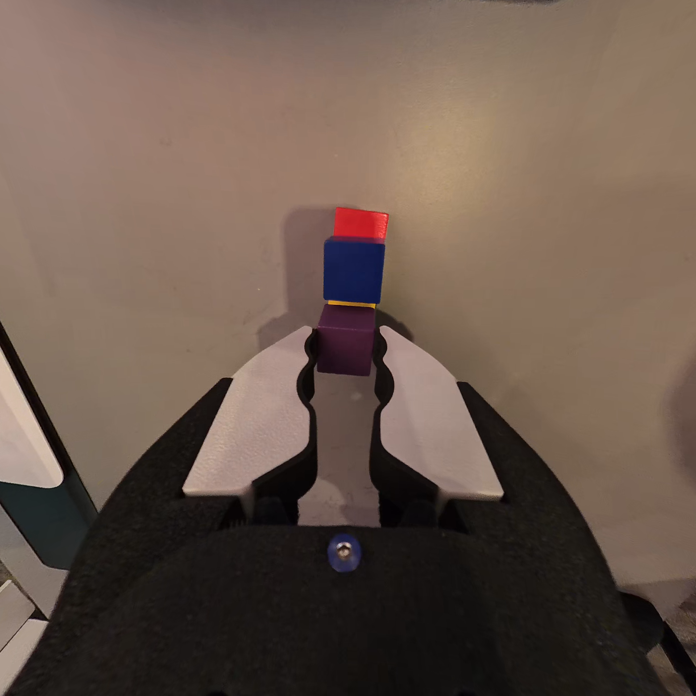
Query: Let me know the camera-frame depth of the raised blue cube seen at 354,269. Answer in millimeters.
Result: 124
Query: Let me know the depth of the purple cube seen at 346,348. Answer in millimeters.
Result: 128
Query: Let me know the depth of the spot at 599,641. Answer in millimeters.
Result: 43
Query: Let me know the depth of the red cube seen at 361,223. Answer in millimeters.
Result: 137
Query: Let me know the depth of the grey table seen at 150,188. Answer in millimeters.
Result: 165
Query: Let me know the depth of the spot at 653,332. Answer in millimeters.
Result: 170
